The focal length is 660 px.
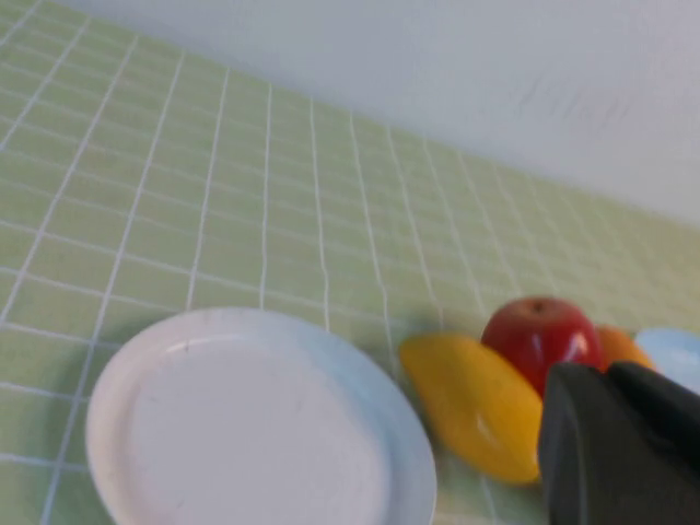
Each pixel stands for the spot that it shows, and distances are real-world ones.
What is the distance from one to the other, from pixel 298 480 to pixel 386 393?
3.36 inches

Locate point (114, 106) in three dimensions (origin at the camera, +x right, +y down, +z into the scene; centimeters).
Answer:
(-19.9, -14.7, 57.4)

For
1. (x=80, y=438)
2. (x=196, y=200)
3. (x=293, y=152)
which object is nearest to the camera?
(x=80, y=438)

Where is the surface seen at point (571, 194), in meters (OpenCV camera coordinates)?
(0.290, -0.107, 0.858)

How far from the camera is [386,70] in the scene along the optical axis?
0.747m

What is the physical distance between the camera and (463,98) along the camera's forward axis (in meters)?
0.778

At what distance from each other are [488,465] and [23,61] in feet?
1.631

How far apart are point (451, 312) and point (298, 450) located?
209 millimetres

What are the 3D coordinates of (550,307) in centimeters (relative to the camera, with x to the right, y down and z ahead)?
(14.0, 2.1, 45.6)

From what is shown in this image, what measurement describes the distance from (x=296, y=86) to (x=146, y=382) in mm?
476

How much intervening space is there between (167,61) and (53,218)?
0.297 metres

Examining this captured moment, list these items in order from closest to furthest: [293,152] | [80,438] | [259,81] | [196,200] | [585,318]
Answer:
[80,438] → [585,318] → [196,200] → [293,152] → [259,81]

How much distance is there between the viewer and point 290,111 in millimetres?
707

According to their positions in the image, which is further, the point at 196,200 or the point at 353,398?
the point at 196,200

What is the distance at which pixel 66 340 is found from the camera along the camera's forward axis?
1.213 feet

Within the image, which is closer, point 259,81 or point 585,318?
point 585,318

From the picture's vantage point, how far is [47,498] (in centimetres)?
30.4

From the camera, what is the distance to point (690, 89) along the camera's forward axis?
31.54 inches

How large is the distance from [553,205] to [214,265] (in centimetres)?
48.8

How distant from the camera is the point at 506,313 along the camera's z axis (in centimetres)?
45.7

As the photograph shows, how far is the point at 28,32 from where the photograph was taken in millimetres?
607

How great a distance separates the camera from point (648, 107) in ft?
2.661

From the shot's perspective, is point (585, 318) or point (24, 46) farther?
point (24, 46)
